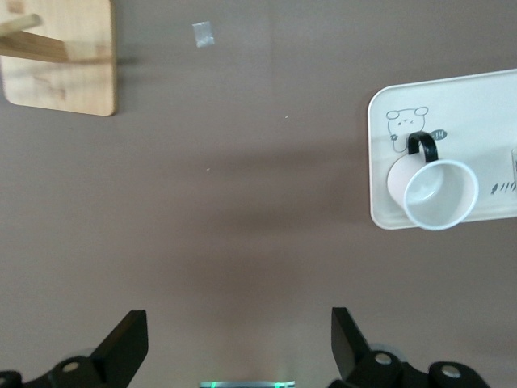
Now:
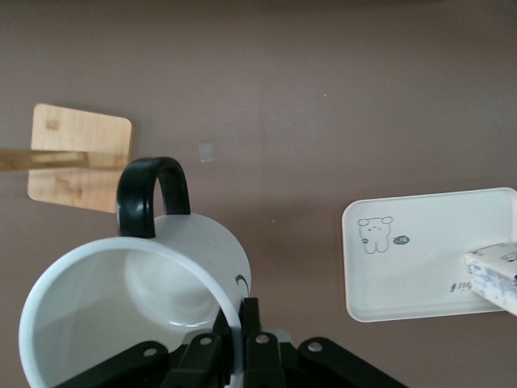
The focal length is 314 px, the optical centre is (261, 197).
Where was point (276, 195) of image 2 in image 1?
[289, 85]
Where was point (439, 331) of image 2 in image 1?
[474, 238]
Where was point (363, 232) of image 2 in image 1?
[392, 127]
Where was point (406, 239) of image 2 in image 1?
[443, 134]
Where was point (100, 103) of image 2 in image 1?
out of view
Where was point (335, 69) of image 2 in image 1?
out of view
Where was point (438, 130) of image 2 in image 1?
out of view
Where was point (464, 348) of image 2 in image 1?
[499, 255]
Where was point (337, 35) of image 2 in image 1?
out of view
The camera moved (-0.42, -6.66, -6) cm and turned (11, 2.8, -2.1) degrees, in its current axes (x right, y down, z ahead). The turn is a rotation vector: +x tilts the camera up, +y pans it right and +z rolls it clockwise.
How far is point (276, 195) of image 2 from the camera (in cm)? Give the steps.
Match in image 1: (289, 85)
Lens distortion: small
Without the rotation = (289, 85) rotated by (-11, -2.8, 2.1) degrees = (275, 150)
Parallax in y = 150 - 195 = -45 px
Pixels from centre = 150 - 197 = -47 px
Depth = (focal length × move down - pixels from centre × move ahead) / parallax = (314 × (-6.66) - (-47) × (-6)) / (-45) = (-2091.24 - 282) / (-45) = -2373.24 / (-45) = 52.7 cm
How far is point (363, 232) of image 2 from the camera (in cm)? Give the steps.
Match in image 1: (392, 127)
Lens distortion: small
Without the rotation = (392, 127) rotated by (-11, -2.8, 2.1) degrees = (373, 193)
Parallax in y = 193 - 232 = -39 px
Pixels from centre = 193 - 197 = -4 px
Depth = (focal length × move down - pixels from centre × move ahead) / parallax = (314 × (-6.66) - (-4) × (-6)) / (-39) = (-2091.24 - 24) / (-39) = -2115.24 / (-39) = 54.2 cm
